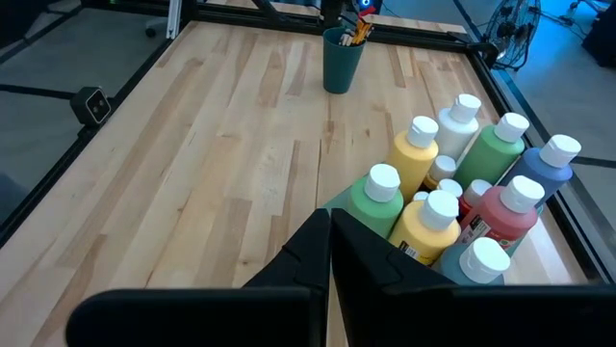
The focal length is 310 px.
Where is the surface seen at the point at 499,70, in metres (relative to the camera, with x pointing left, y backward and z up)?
(-1.617, -2.604, 0.836)

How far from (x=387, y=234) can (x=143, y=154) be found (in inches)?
15.00

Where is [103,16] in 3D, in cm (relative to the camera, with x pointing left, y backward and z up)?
(167.7, -254.7, 126.3)

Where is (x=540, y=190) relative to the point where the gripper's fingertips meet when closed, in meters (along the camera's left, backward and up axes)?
(-0.192, -0.159, 0.001)

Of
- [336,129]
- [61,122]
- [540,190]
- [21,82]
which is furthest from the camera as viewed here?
[21,82]

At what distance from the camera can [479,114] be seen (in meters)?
0.63

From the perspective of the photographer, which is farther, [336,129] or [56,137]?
[56,137]

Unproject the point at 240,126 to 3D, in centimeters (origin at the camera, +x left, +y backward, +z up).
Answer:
(11.5, -54.1, 7.5)

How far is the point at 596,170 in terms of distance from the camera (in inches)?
72.29

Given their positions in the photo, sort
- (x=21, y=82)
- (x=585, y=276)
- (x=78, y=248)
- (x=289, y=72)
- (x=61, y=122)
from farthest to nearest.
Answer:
(x=21, y=82)
(x=61, y=122)
(x=289, y=72)
(x=585, y=276)
(x=78, y=248)

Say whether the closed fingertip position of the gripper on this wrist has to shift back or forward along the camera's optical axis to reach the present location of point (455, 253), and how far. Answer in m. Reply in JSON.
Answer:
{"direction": "forward", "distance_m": 0.140}

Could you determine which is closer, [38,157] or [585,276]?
[585,276]

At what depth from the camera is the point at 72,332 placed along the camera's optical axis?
34 mm

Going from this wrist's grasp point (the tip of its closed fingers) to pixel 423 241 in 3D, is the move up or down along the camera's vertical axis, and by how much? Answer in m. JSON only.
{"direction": "down", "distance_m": 0.041}

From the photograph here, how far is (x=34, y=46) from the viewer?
216.4cm

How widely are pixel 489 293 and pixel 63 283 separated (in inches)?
17.11

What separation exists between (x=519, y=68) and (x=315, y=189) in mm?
2908

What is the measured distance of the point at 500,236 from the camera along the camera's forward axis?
279 millimetres

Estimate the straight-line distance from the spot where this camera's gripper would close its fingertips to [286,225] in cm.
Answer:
31.5

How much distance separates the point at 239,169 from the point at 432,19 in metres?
3.43

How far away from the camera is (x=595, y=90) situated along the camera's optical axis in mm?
2499

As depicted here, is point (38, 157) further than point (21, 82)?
No

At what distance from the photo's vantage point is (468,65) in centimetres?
77.2

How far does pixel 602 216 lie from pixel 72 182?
219.1cm

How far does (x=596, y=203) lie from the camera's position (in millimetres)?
1646

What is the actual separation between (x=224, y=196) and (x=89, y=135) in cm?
25.1

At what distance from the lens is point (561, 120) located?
7.065ft
